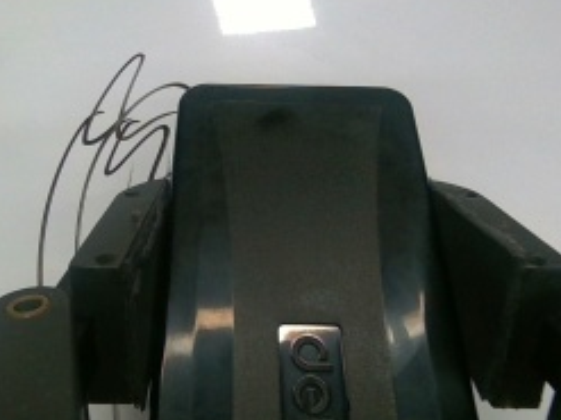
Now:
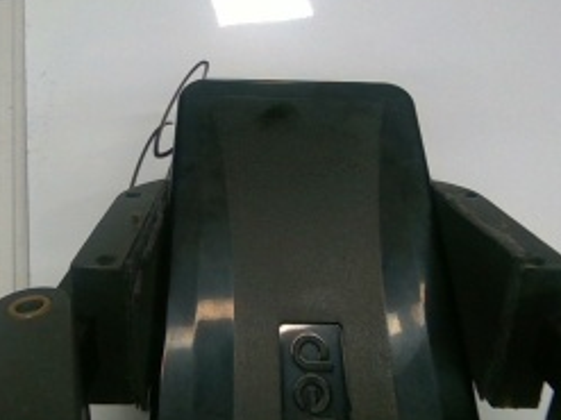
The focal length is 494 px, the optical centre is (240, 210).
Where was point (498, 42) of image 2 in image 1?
[439, 35]
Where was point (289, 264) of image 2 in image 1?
moved
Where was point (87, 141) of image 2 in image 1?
[22, 131]
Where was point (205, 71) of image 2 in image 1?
[141, 65]
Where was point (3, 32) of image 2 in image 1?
out of view
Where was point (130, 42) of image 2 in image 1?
[74, 36]
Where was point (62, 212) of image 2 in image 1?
out of view
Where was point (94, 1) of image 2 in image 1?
out of view
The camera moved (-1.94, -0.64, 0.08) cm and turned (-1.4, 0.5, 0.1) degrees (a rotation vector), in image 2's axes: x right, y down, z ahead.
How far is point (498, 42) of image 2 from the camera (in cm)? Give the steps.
Same point in image 1: (439, 35)
Lens distortion: small
Corrected for the turn = (439, 35) rotated by (1.4, -0.5, -0.1) degrees = (435, 22)
Shift in x = 435 − 498 = -63 px
Pixels from centre = 435 − 240 = 195 px
Depth = (focal length × move right − pixels from centre × move ahead) / shift = (494 × (-1.94) − 195 × 0.08) / (-63) = (-958.36 − 15.6) / (-63) = -973.96 / (-63) = 15.5 cm
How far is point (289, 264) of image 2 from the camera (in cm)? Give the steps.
Same point in image 1: it moved, so can't triangulate
Estimated depth ≈ 8.0 cm
